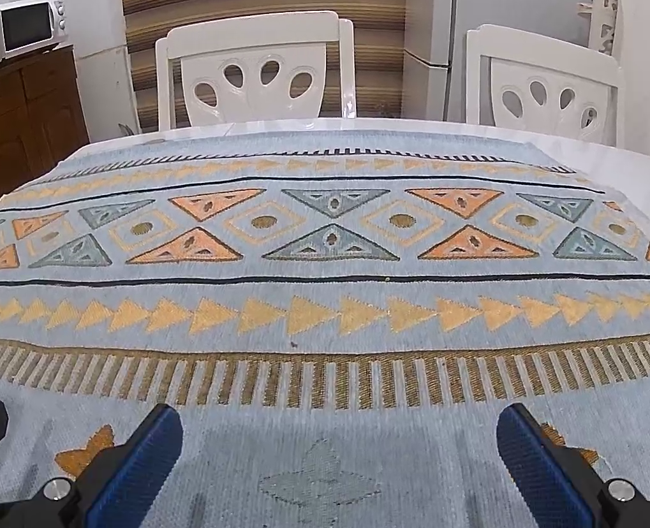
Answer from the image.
How far is the surface at (277, 102) beyond the surface at (528, 432) as seen from the camera? A rough figure will do.

595 mm farther.

Estimate how far from the lens the surface at (473, 186) is. A rough figure will do.

Somewhere near 324 mm.

Which of the two, the surface at (270, 165) or the surface at (391, 291), is further from the camera?

The surface at (270, 165) is the more distant one.

